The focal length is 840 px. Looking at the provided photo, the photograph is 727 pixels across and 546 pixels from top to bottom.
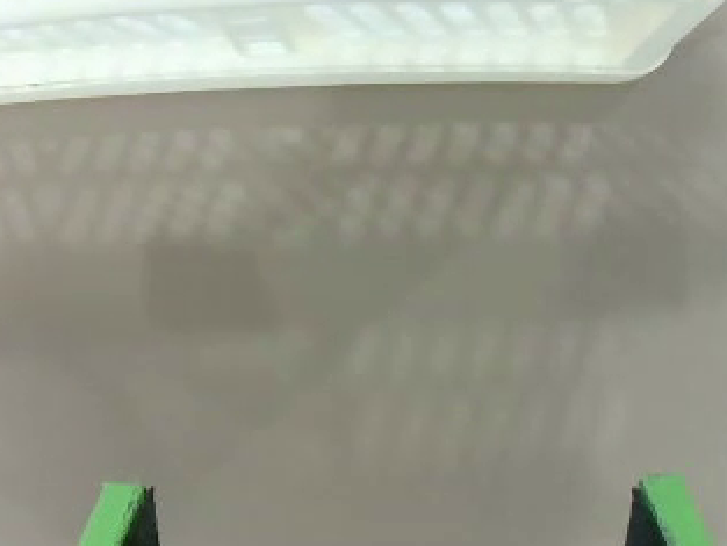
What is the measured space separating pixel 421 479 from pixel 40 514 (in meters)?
0.121

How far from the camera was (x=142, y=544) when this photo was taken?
12.5cm

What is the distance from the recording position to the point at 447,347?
242mm

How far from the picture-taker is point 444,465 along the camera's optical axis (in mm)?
242

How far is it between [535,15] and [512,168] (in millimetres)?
62

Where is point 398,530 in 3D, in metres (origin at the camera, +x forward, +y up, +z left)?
(0.243, -0.077, -0.011)

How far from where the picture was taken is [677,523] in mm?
116

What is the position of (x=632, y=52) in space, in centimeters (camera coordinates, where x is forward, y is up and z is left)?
(21.4, 5.9, -7.3)

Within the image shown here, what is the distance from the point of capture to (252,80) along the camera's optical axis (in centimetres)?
24.1

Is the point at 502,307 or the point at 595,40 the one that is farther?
the point at 502,307

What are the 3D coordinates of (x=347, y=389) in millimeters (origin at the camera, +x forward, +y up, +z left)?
(244, -34, 5)

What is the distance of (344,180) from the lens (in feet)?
0.802

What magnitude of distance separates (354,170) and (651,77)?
0.095m

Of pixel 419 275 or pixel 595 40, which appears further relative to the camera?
pixel 419 275

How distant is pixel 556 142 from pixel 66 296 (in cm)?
15.5

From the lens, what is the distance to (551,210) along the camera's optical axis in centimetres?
24.1

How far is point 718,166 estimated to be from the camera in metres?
0.239

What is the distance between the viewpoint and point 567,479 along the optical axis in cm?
24.0

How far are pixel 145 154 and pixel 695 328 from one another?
174mm

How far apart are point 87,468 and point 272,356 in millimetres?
69

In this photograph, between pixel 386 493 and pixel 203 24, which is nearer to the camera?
pixel 203 24
